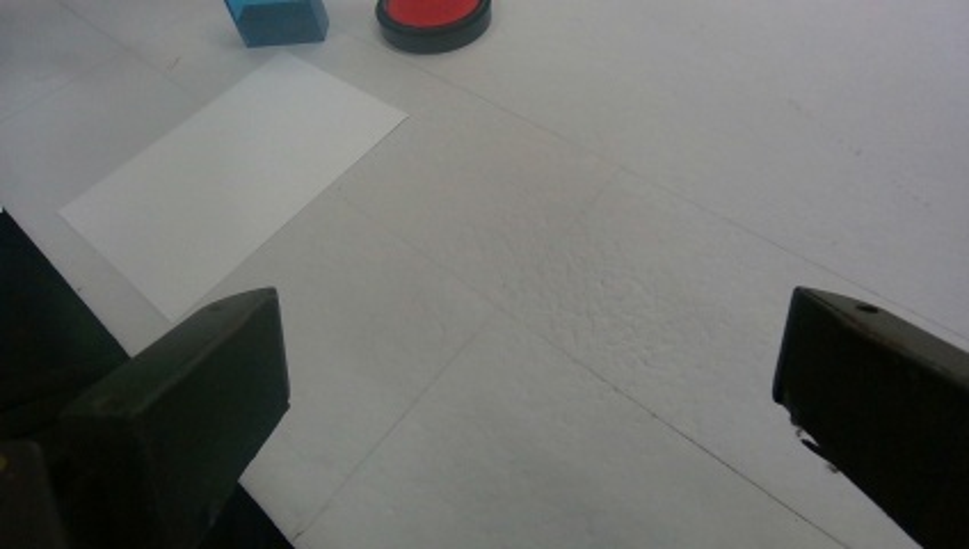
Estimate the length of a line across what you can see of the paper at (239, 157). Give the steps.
Physical span ≈ 14.7 cm
Opposite edges: (117, 267), (330, 77)
Span in pixels = √((330 - 117)² + (267 - 77)²) = 285 px
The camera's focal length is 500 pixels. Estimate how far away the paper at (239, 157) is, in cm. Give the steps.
Depth = focal length × physical span / span in pixels = 500 × 14.7 / 285 = 25.8 cm
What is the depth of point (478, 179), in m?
0.235
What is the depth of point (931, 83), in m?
0.243
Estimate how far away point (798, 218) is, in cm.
20.9
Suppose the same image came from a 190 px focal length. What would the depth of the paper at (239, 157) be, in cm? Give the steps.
Depth = focal length × physical span / span in pixels = 190 × 14.7 / 285 = 9.8 cm
